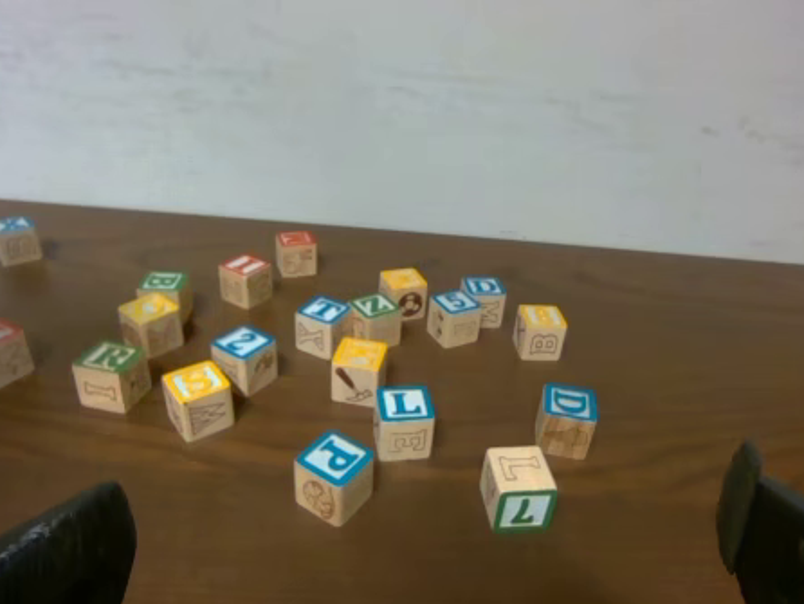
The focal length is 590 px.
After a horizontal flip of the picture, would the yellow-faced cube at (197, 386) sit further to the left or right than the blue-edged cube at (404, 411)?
Right.
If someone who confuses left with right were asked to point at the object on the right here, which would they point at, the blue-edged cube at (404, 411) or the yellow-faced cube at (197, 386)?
The yellow-faced cube.
